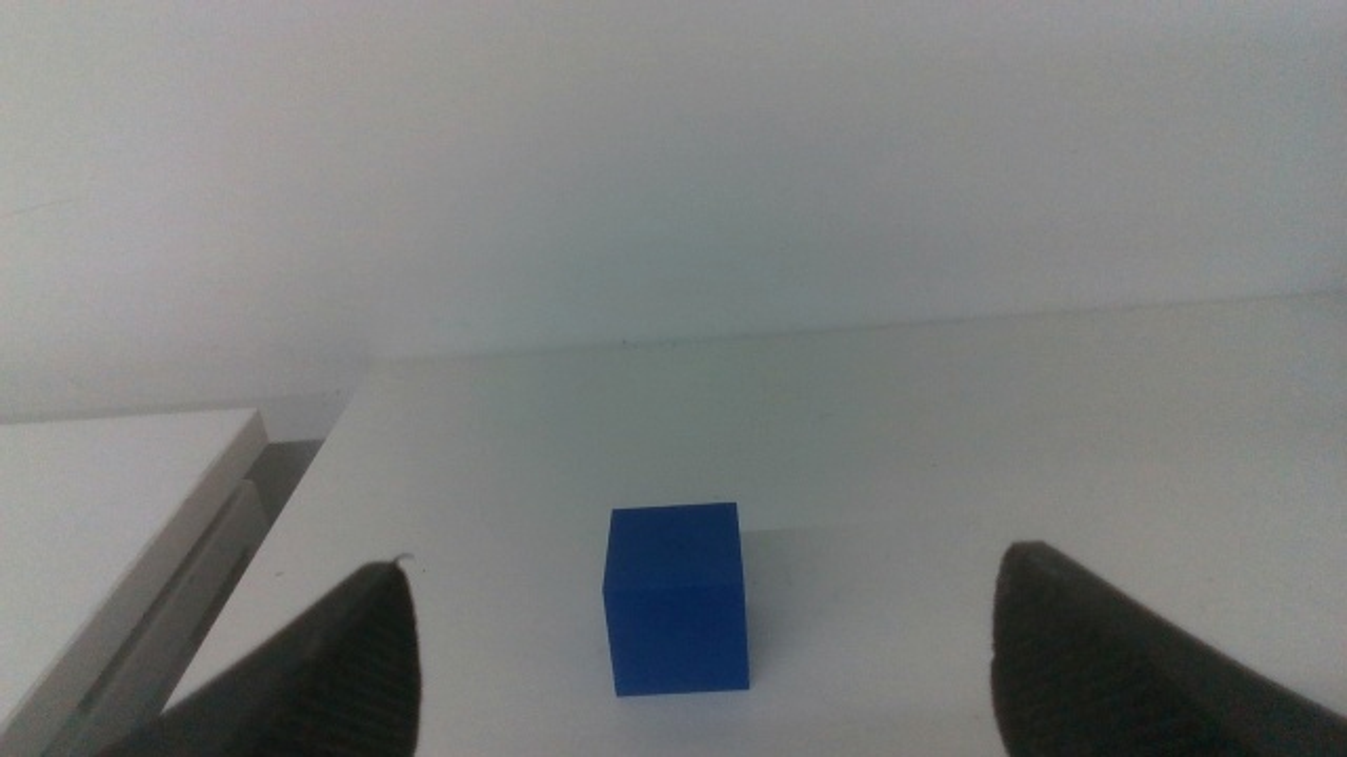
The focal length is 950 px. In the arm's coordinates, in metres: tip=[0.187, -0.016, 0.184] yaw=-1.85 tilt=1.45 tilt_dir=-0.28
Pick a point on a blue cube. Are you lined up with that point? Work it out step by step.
Blue cube: pixel (678, 600)
Spot straight below the gripper: below the image
Error right in the image ≈ -0.006 m
Error up in the image ≈ 0.171 m
Image right, in the arm's axes = (cos(yaw), sin(yaw)) = (cos(-1.85), sin(-1.85)) = (-0.276, -0.961)
Image up, in the arm's axes = (-sin(yaw), cos(yaw)) = (0.961, -0.276)
Move = error right * image right + error up * image up = -0.006 * (-0.276, -0.961) + 0.171 * (0.961, -0.276) = (0.166, -0.041) m
New position = tip + move = (0.187, -0.016) + (0.166, -0.041) = (0.353, -0.057) m
Length of the move = sqrt(0.166^2 + (-0.041)^2) = 0.171 m
Lined up (within 0.02 m)? 0.171 >= 0.02, so no
